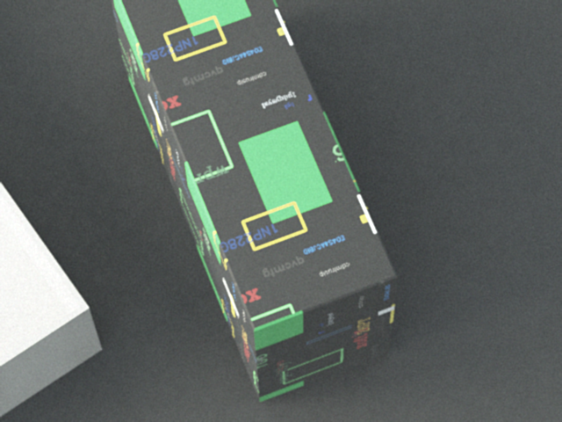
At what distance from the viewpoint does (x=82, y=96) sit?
35.36 inches

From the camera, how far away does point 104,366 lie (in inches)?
33.40

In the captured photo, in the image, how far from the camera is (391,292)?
2.541 ft

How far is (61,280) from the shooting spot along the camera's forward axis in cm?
80.7

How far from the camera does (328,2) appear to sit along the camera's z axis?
91.5 cm

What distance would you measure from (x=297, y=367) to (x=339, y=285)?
6.9cm

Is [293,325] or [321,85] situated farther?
[321,85]

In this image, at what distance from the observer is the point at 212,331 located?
2.801ft

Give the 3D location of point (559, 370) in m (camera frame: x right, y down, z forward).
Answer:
(0.121, 0.069, 0.845)

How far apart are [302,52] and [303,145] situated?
132mm

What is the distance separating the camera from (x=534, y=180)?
0.879m

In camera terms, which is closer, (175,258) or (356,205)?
(356,205)

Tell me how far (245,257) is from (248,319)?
0.026 meters

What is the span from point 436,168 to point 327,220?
0.126 meters

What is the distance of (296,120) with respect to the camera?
786mm

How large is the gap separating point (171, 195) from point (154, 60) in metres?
0.098

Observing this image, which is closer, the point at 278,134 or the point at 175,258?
the point at 278,134

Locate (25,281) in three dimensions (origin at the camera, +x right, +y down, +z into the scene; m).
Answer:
(-0.113, 0.031, 0.861)

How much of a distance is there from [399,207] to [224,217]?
0.129 metres

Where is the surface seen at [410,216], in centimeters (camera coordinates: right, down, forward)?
(5.8, 0.3, 87.3)

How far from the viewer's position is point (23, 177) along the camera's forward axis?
34.77 inches
